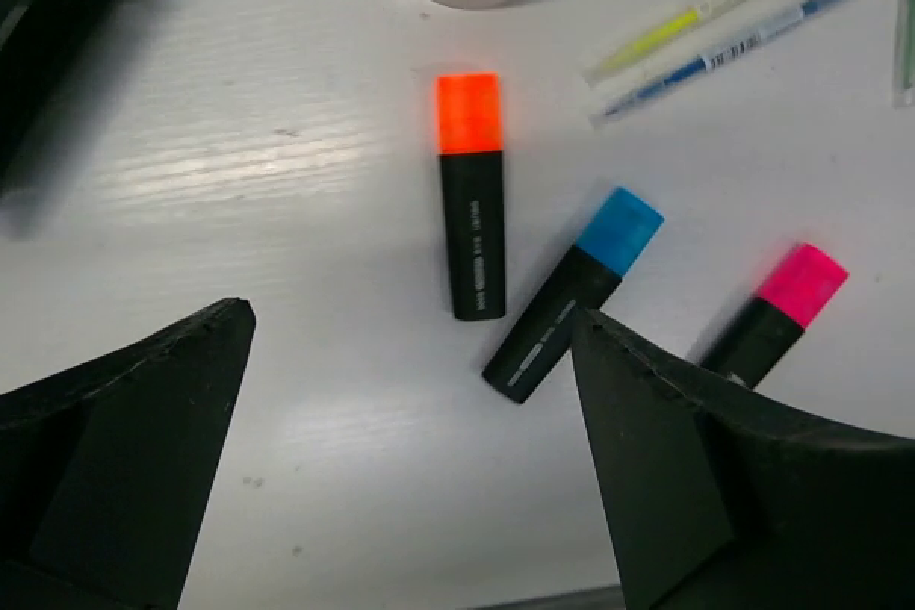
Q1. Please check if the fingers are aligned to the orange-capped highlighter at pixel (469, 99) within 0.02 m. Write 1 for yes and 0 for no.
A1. 0

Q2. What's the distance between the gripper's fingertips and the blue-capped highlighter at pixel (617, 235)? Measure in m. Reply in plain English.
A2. The blue-capped highlighter at pixel (617, 235) lies roughly 0.139 m from the fingertips.

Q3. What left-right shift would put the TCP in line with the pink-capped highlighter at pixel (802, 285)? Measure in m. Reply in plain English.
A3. The left-right offset of the pink-capped highlighter at pixel (802, 285) with respect to the end effector is 0.172 m to the right.

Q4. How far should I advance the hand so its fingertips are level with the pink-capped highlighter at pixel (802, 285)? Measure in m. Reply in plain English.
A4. For the fingertips to be even with the pink-capped highlighter at pixel (802, 285), the arm must advance 0.076 m.

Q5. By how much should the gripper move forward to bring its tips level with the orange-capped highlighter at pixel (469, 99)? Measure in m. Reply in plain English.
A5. Measured along the approach axis, the fingertips are short of the orange-capped highlighter at pixel (469, 99) by 0.122 m.

